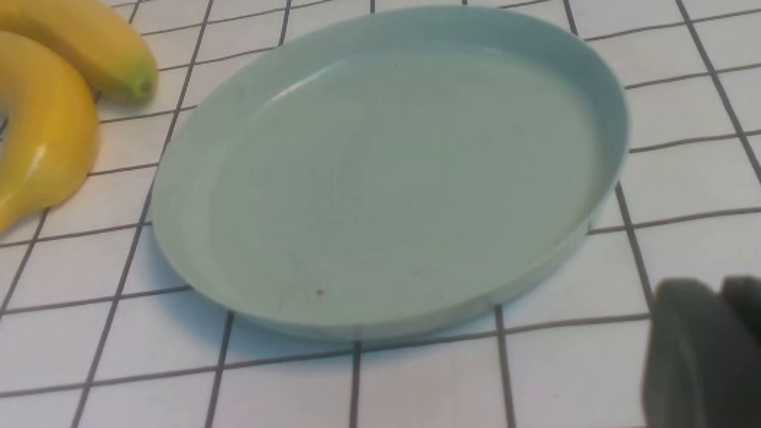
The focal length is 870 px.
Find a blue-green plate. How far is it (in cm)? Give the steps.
Pixel: (388, 167)
Edge pixels: (157, 234), (629, 116)
Size in pixels = √((629 - 157)² + (234 - 116)²) = 487 px
Actual size ≈ 18.0 cm
Distance from the camera = focal length × actual size / size in pixels = 870 × 18.0 / 487 = 32.2 cm
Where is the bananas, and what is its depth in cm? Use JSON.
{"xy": [42, 94], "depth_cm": 38.5}
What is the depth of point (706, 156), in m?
0.32
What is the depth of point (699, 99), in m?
0.34
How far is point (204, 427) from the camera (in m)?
0.27
